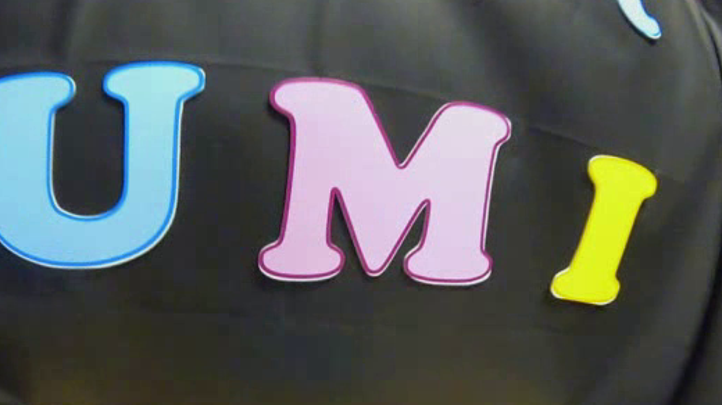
> Which of these two is further from the camera: the point at column 474, row 160, the point at column 199, row 289? Answer in a sentence.
Between the point at column 474, row 160 and the point at column 199, row 289, the more distant from the lens is the point at column 474, row 160.
> How far from the camera would you say the point at column 429, row 157 is, in cm? Answer in a sentence.
Judging by eye, the point at column 429, row 157 is 62.1 cm from the camera.
> Report the depth value at the point at column 442, row 287. (Unit: cm) Answer in a sentence.
The point at column 442, row 287 sits 64.1 cm from the camera.
> Roughly how far is the point at column 11, row 311 from the point at column 199, row 289 in the actual scene, in cm? Answer in a sentence.
Taking depth into account, the point at column 11, row 311 and the point at column 199, row 289 are 29.7 cm apart.
